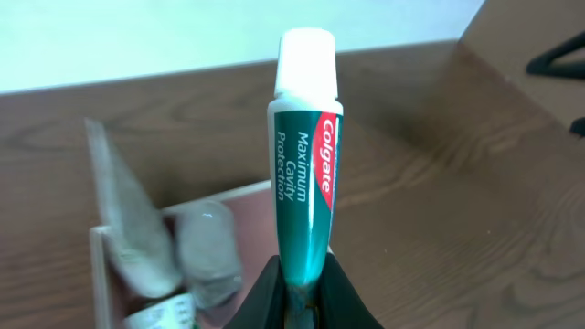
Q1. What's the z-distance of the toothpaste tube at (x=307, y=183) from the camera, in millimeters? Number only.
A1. 76

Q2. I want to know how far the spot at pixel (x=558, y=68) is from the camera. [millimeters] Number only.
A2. 231

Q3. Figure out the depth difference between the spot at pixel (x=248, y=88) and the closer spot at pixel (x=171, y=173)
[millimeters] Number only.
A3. 130

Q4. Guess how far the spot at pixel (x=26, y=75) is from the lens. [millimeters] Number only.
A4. 421

